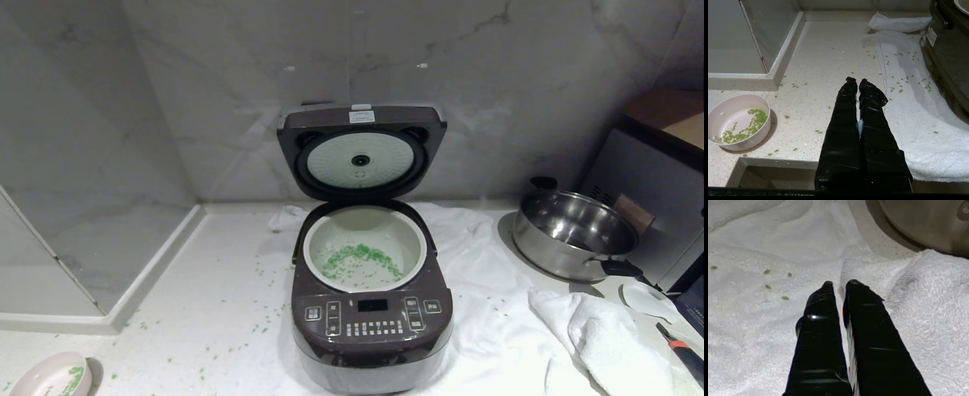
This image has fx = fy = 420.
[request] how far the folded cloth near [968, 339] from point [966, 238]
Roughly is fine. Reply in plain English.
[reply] Straight line: 18 centimetres.
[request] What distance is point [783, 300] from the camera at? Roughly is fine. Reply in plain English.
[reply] Approximately 44 centimetres.
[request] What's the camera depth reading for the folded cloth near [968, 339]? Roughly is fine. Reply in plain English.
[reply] 35 centimetres.
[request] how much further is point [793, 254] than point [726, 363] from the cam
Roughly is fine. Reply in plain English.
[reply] Depth difference is 13 centimetres.
